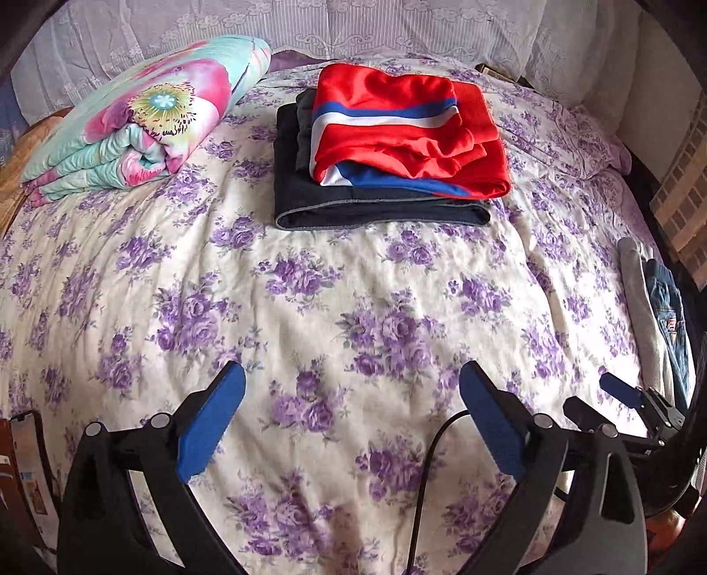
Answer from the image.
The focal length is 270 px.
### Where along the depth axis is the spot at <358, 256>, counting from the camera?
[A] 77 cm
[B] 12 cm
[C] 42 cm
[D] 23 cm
[D]

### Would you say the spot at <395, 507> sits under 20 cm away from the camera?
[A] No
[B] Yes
[B]

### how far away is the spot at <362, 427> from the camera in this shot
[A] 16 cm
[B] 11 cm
[A]

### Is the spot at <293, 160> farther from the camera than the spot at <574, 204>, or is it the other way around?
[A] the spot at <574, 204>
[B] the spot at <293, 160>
[A]

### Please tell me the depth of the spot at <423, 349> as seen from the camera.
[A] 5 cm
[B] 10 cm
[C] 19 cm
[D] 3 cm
[C]

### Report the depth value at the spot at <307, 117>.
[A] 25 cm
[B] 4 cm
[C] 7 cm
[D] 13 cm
[A]

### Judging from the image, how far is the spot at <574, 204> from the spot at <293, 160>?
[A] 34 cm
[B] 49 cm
[B]

